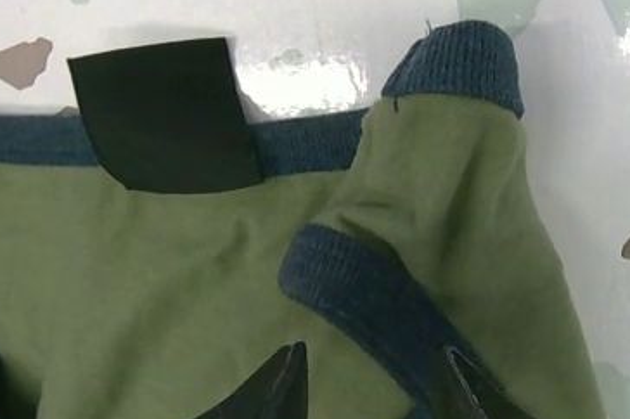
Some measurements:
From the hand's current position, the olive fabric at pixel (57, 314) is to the left.
